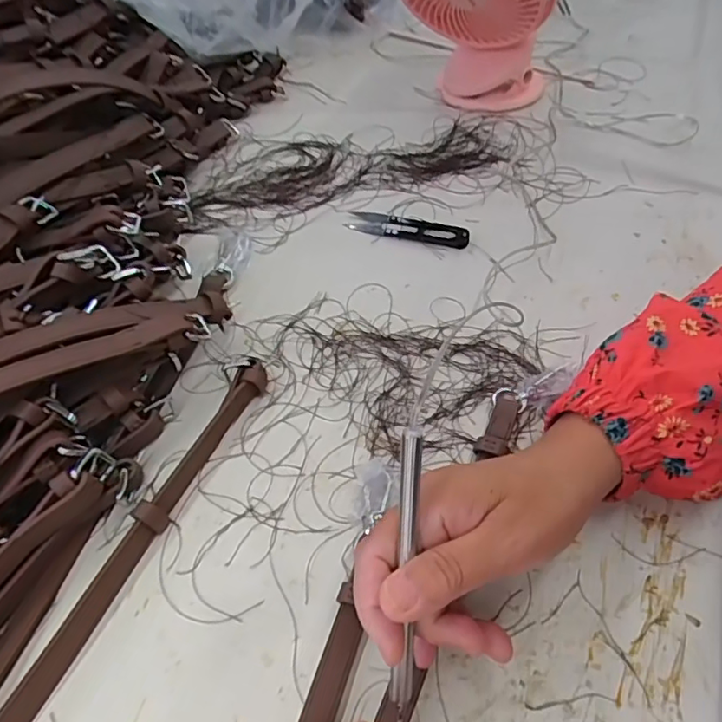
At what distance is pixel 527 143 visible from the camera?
49.7 centimetres

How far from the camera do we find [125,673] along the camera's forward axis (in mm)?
283

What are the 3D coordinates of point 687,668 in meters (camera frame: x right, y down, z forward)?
(0.162, 0.152, 0.254)

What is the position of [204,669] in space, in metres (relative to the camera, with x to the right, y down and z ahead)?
(-0.074, 0.150, 0.281)

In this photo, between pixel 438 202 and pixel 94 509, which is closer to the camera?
pixel 94 509

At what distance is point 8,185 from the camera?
16.10 inches

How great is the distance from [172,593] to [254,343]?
0.540 feet

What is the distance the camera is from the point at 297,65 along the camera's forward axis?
1.898 ft

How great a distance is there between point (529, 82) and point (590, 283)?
0.839 ft

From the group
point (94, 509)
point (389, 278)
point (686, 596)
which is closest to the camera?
point (686, 596)

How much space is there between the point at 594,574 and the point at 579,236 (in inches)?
10.74

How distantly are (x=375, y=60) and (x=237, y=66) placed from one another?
15.5cm

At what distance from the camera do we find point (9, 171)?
0.409 metres

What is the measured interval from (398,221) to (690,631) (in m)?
0.346

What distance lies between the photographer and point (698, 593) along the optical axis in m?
0.274

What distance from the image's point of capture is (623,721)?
247 millimetres

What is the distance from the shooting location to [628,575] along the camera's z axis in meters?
0.285

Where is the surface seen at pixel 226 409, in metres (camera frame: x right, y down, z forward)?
(-0.080, 0.030, 0.353)

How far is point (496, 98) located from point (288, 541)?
1.495ft

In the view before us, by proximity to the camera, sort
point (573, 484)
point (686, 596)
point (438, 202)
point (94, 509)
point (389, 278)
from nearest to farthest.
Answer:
point (573, 484) < point (686, 596) < point (94, 509) < point (389, 278) < point (438, 202)

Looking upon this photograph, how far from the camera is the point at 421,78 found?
22.43 inches

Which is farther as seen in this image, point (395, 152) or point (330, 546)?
point (395, 152)

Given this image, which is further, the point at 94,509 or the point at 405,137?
the point at 405,137
